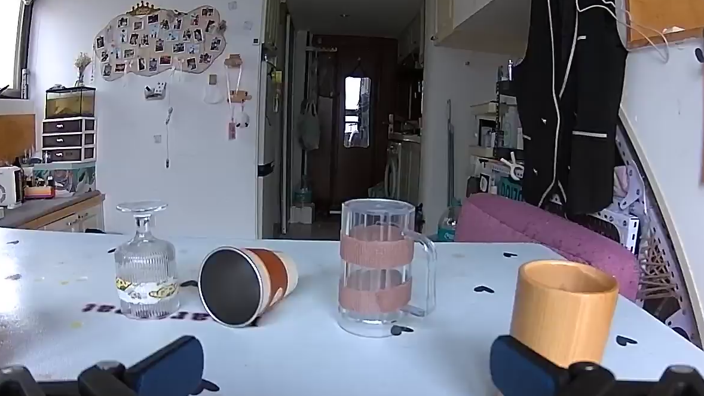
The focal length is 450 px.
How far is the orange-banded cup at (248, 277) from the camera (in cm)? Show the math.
True size ≈ 7.8 cm
Edges: (245, 325), (250, 248)
Size in the image = sqrt((250 - 245)^2 + (325 - 248)^2) = 77 px
Depth = focal length * true size / size in the image = 450 * 7.8 / 77 = 45.6 cm
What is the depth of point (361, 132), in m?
4.576
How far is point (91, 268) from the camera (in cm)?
58.1
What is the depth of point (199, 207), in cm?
265.2
